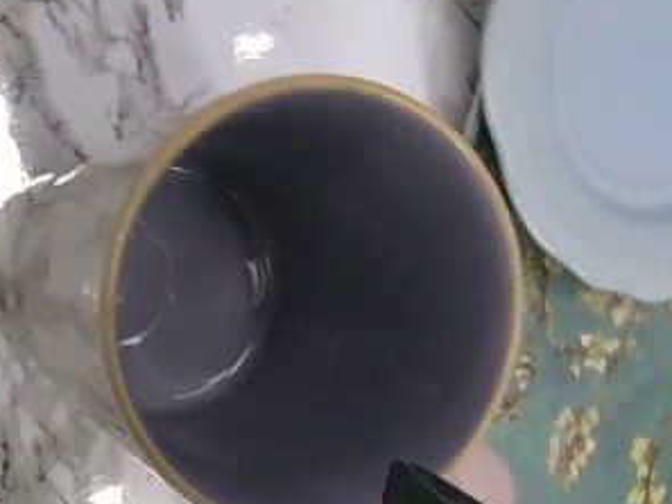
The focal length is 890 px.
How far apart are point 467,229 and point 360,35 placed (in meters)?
0.130

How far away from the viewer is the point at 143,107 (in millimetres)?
266

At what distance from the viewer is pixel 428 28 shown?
0.311m

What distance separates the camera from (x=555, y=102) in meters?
0.314

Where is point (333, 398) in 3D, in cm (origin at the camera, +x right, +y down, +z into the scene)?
(-0.1, 3.7, 22.3)

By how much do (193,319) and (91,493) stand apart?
6.2 cm

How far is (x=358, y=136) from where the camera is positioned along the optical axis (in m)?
0.187

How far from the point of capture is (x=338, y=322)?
0.783ft

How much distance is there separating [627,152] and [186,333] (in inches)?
6.60

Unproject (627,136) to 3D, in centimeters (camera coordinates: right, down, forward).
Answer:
(9.8, -3.8, 33.0)

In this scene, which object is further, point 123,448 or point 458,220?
point 123,448

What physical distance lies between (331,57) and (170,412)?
0.405ft

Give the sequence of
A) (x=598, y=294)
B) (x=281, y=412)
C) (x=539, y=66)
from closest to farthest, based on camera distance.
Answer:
(x=281, y=412)
(x=539, y=66)
(x=598, y=294)

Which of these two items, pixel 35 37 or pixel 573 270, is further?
pixel 573 270

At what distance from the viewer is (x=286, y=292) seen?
0.269m

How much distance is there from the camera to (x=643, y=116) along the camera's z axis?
333 millimetres

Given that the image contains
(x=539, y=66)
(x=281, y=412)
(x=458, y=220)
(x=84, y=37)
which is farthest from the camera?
(x=539, y=66)

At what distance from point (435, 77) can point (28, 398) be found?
0.169m

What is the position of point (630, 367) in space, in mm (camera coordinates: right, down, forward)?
(108, 44, 346)

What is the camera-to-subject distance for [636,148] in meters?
0.332

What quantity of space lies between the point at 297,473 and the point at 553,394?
0.529ft

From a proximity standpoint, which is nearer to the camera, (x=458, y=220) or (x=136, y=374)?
(x=458, y=220)

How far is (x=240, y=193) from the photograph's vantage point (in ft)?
0.863
